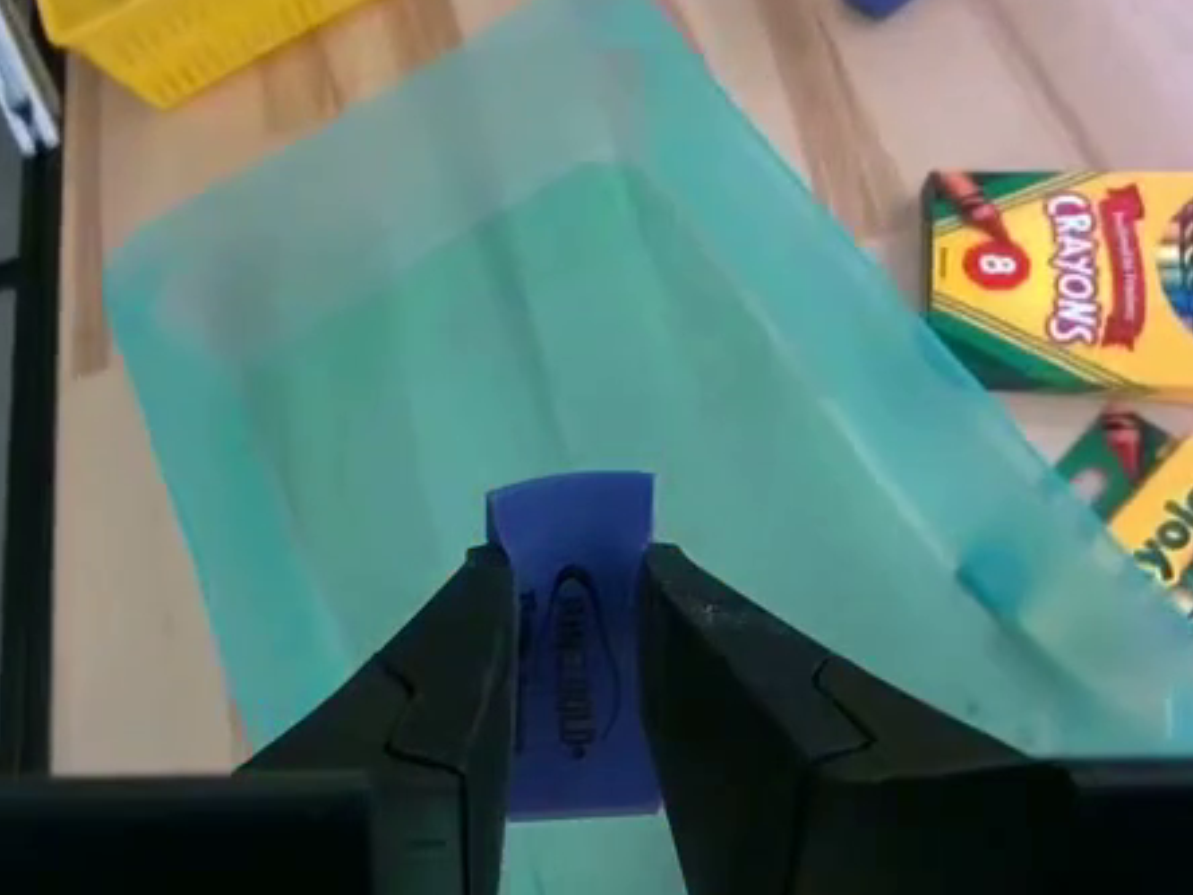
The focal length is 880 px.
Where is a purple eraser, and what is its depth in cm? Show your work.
Pixel: (568, 520)
Edges: (569, 474), (577, 815)
Span in pixels = √((577 − 569)² + (815 − 474)²) = 341 px
Actual span ≈ 4.0 cm
Distance = focal length × actual span ÷ span in pixels = 880 × 4.0 ÷ 341 = 10.3 cm
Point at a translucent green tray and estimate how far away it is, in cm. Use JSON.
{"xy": [525, 286], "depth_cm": 30.6}
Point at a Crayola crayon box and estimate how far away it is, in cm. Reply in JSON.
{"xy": [1116, 278], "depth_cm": 24.8}
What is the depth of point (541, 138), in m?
0.317
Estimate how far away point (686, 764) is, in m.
0.085
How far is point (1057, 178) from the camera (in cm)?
26.3
